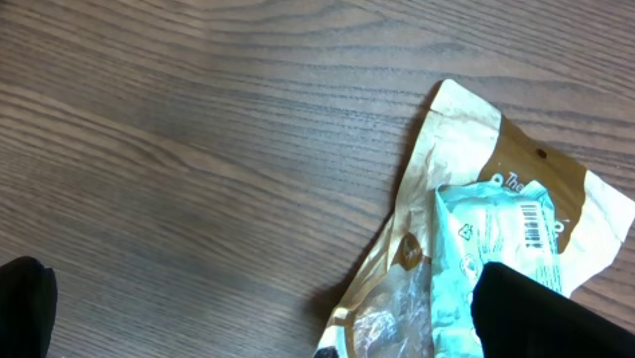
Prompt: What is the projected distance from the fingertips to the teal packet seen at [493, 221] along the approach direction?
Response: Around 121 mm forward.

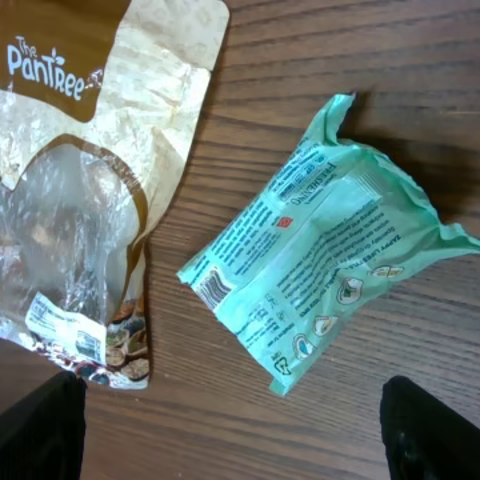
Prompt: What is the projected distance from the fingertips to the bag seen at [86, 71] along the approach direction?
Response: Around 129 mm forward.

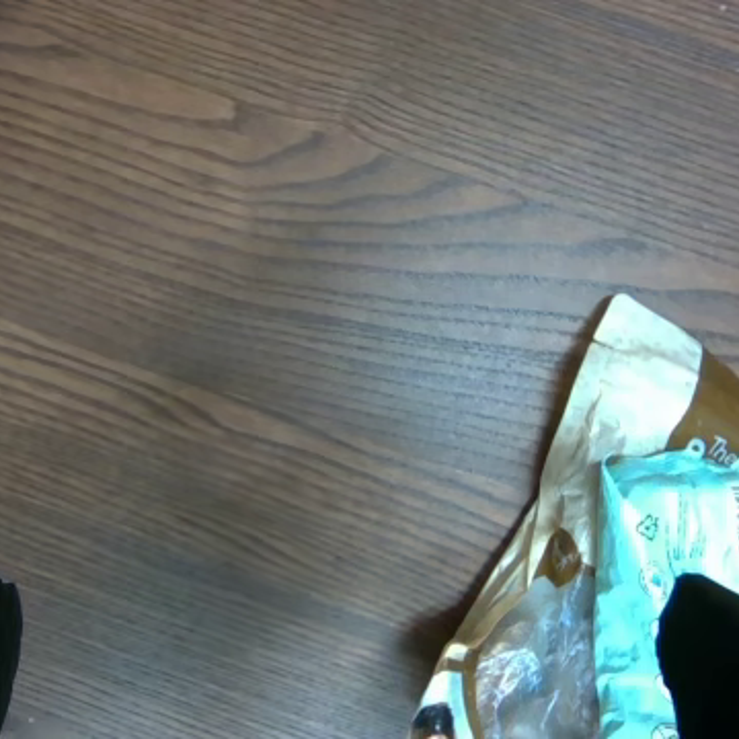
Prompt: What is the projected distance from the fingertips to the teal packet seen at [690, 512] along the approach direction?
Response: Around 121 mm forward.

